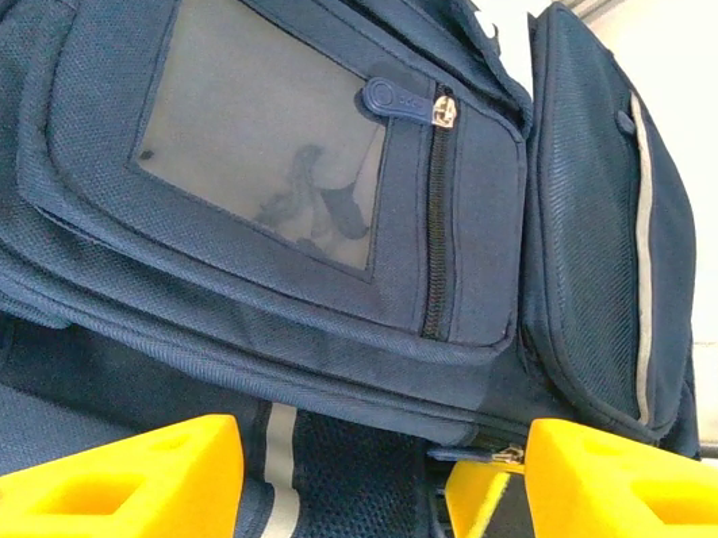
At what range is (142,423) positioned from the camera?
16.4 centimetres

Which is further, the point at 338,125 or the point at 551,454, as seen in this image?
the point at 338,125

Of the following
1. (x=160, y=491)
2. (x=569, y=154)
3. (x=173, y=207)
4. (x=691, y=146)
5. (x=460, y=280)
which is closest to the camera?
(x=160, y=491)

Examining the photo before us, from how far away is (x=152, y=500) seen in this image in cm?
6.4

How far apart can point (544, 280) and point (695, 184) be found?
0.45m

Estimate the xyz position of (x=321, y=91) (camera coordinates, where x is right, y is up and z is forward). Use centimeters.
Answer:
(-1.3, 6.3, 19.1)

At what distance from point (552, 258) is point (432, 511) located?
0.12 metres

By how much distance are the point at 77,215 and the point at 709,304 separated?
0.60 m

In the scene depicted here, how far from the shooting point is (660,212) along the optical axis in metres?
0.32

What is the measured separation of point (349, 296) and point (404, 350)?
0.03m

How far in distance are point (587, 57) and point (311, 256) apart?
9.28 inches

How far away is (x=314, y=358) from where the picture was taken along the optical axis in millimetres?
156

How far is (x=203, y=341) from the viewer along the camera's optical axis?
0.14 m

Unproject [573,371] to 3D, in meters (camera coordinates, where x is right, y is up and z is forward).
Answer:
(0.089, -0.042, 0.215)

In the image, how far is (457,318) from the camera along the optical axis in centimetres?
18.6

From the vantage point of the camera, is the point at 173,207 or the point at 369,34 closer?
the point at 173,207

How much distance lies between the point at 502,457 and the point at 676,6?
608 millimetres

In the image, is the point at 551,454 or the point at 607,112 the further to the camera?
the point at 607,112

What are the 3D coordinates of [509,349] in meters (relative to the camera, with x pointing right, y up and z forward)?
(0.060, -0.032, 0.208)

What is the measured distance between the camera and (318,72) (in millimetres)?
192

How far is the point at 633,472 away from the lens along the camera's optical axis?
6.8 cm

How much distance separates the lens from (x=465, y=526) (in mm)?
183

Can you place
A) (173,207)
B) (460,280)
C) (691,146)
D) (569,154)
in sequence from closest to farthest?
(173,207) < (460,280) < (569,154) < (691,146)
